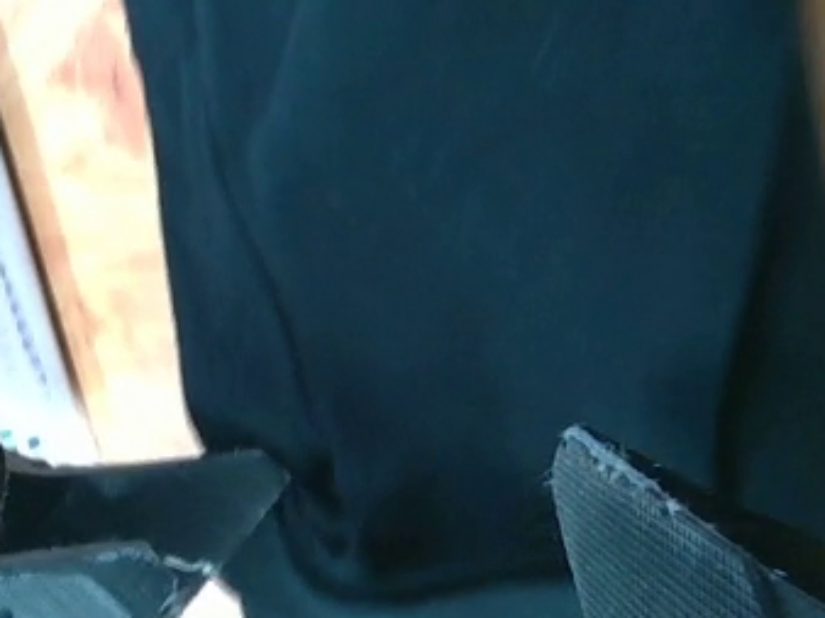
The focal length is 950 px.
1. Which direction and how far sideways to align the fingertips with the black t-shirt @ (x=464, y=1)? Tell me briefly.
Looks like 31 millimetres to the right.
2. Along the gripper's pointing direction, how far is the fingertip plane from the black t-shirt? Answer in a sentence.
That'd be 66 millimetres.
